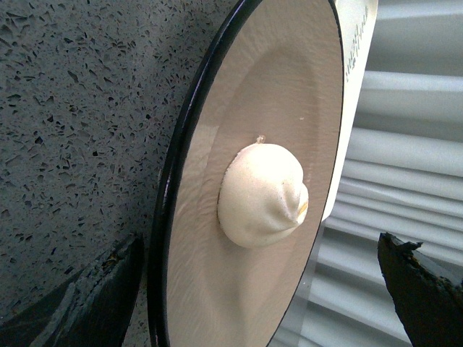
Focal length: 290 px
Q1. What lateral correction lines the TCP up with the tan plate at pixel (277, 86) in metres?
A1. 0.019 metres right

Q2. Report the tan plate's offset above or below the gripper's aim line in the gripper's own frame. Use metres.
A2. 0.030 metres up

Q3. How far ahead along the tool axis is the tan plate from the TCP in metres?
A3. Approximately 0.102 metres

